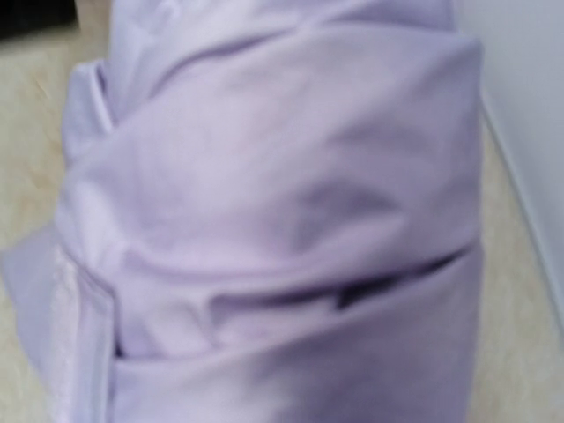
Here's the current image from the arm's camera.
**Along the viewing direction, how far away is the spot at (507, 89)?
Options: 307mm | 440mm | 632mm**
632mm

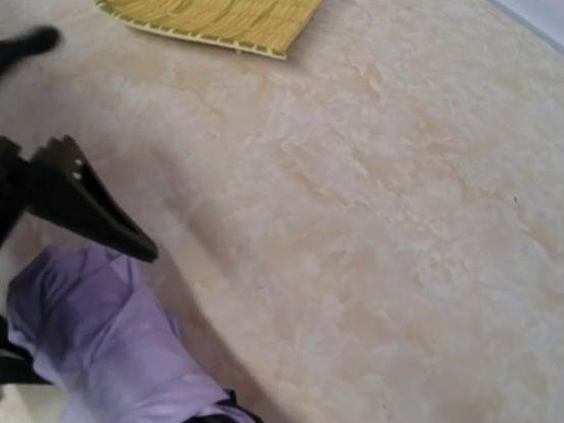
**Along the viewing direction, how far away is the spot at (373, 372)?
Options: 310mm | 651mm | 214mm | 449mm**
310mm

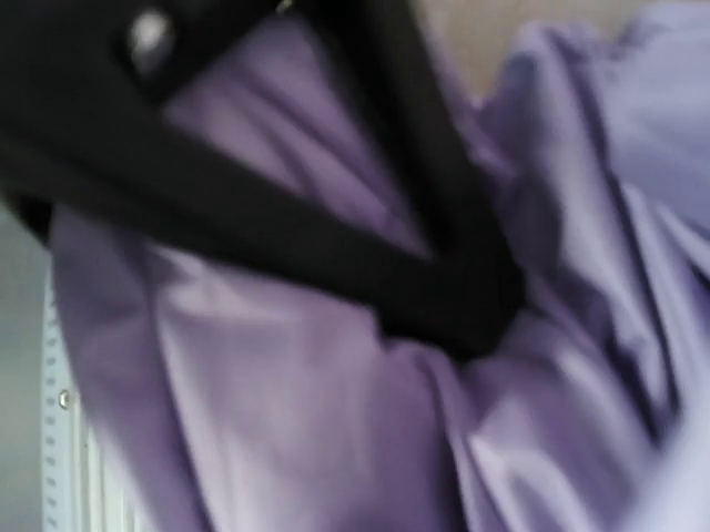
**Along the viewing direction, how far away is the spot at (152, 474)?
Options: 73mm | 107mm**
73mm

